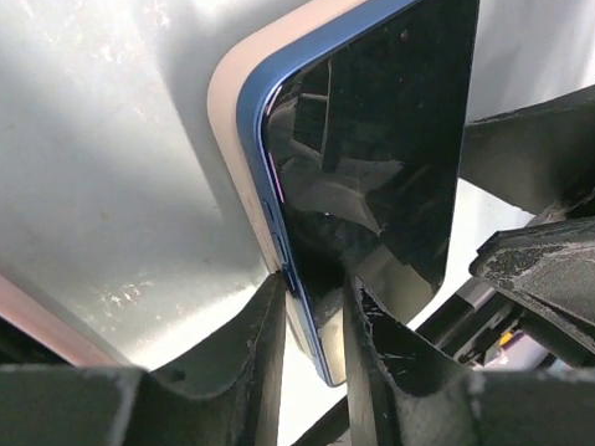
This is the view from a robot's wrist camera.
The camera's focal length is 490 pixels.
Q: I'm wondering how far the glossy phone at x=378, y=148 is from the spot at x=194, y=245. Give it in centimeters.
A: Approximately 5.5 cm
Q: Find out if the glossy phone at x=378, y=148 is farther than 20 cm from the camera
A: Nope
Q: Given 5 cm, is the spot at x=350, y=25 nearer the camera than that?
A: Nope
Q: Is the spot at x=493, y=68 nearer the camera than the spot at x=51, y=209 is?
A: Nope
Q: Quick one: depth of the spot at x=142, y=106, in centimeters?
A: Approximately 10.0 cm
Q: What's the depth of the spot at x=450, y=204 in this frame, in centimeters?
A: Approximately 17.0 cm
